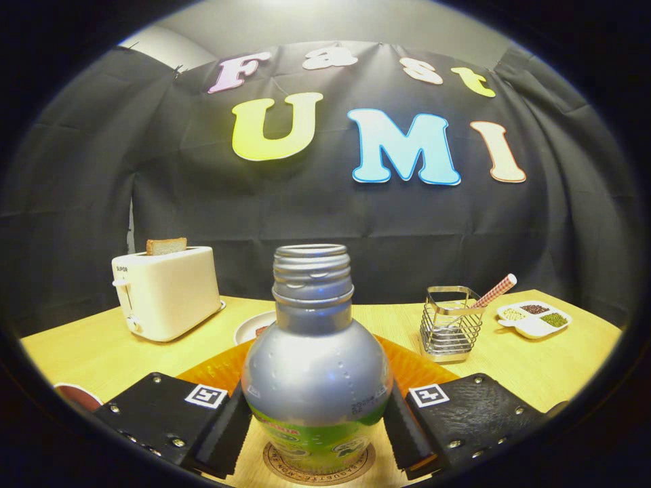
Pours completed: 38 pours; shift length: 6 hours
**Which is closer to where the photo was taken from, the spot @ column 495, row 291 or point column 358, row 354? Answer in a sentence.**
Weighing the spot @ column 495, row 291 against point column 358, row 354 for camera distance, the nearer is point column 358, row 354.

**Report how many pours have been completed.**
38 pours

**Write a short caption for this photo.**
Robot gripper at a breakfast table

**Please report the distance between the lens and the toaster @ column 165, row 292. Give it in centimeters. Answer in a sentence.**
The camera sees the toaster @ column 165, row 292 at a depth of 26.5 cm.

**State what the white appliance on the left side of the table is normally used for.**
Toasting bread

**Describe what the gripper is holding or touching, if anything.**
The gripper has a silver and green bottle between its jaws.

**Which object lies further away from the lens, point column 146, row 331 or the uncapped bottle @ column 315, row 367? Answer in a sentence.**
From the camera's viewpoint, the farther of point column 146, row 331 and the uncapped bottle @ column 315, row 367 is point column 146, row 331.

